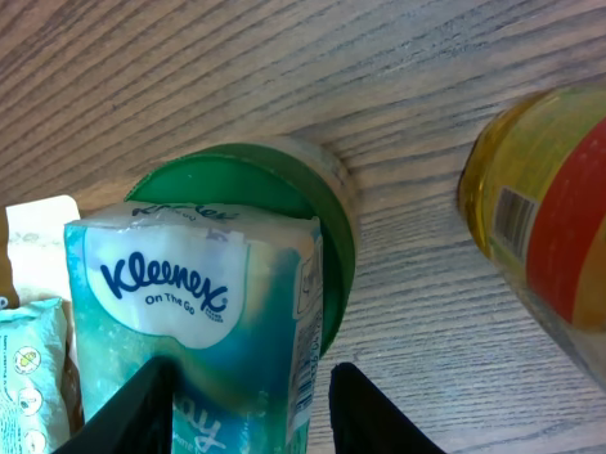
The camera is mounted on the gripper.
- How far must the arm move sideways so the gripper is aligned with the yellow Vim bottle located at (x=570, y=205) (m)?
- 0.059 m to the right or so.
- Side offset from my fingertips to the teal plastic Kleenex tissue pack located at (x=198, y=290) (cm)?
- 1.2 cm to the left, roughly.
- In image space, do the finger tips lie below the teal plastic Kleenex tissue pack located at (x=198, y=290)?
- Yes.
